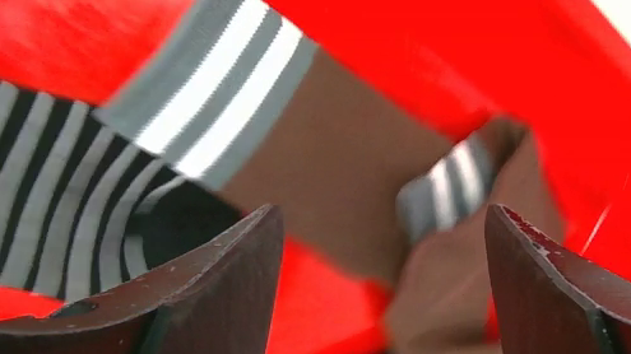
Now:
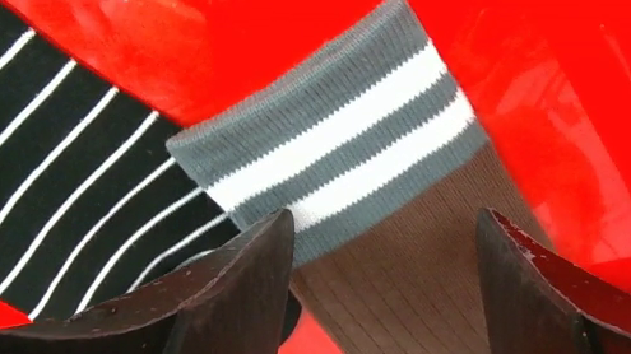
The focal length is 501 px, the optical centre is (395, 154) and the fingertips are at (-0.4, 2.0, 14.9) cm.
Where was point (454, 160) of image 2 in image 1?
[302, 67]
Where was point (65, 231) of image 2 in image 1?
[38, 213]
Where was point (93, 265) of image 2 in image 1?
[65, 238]
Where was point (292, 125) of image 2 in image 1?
[180, 74]
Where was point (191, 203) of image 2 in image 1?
[128, 157]
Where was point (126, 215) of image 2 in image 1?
[80, 184]
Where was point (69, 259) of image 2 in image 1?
[46, 237]
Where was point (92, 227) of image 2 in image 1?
[57, 204]
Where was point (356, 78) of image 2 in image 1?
[209, 29]
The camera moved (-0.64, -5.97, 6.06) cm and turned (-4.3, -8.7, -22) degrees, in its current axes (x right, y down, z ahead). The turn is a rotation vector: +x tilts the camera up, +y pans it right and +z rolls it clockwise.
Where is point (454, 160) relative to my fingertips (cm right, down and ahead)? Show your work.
Same point in image 1: (302, 67)
Lens distortion: small
Without the rotation = (302, 67) rotated by (4.3, 8.7, 22) degrees = (423, 15)
Shift in y = 15 − 160 = -145 px
Pixels from centre = 15 − 154 = -139 px
Depth = (focal length × move down − pixels from centre × move ahead) ÷ shift = (501 × (-5.97) − (-139) × 6.06) ÷ (-145) = (-2990.97 − (-842.34)) ÷ (-145) = -2148.63 ÷ (-145) = 14.8 cm
Right of the camera = (x − centre x) × depth ÷ focal length = (454 − 395) × 14.8 ÷ 501 = 1.7 cm
Down from the camera = (y − centre y) × depth ÷ focal length = (160 − 154) × 14.8 ÷ 501 = 0.2 cm
From the fingertips = (right, down, depth) − fingertips = (1.7, 0.2, 14.8) − (-0.4, 2.0, 14.9) = (2.1, -1.8, -0.1) cm
Would closing now pinch that exact spot? maybe
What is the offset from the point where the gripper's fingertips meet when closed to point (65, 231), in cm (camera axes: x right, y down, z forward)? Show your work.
Same point in image 1: (38, 213)
Lens distortion: small
Without the rotation = (38, 213) rotated by (4.3, 8.7, 22) degrees = (150, 60)
Shift in y = 60 − 231 = -171 px
Pixels from centre = 60 − 154 = -94 px
Depth = (focal length × move down − pixels from centre × move ahead) ÷ shift = (501 × (-5.97) − (-94) × 6.06) ÷ (-171) = (-2990.97 − (-569.64)) ÷ (-171) = -2421.33 ÷ (-171) = 14.2 cm
Right of the camera = (x − centre x) × depth ÷ focal length = (65 − 395) × 14.2 ÷ 501 = -9.4 cm
Down from the camera = (y − centre y) × depth ÷ focal length = (231 − 154) × 14.2 ÷ 501 = 2.2 cm
From the fingertips = (right, down, depth) − fingertips = (-9.4, 2.2, 14.2) − (-0.4, 2.0, 14.9) = (-9.0, 0.2, -0.7) cm
Would closing now pinch that exact spot? no
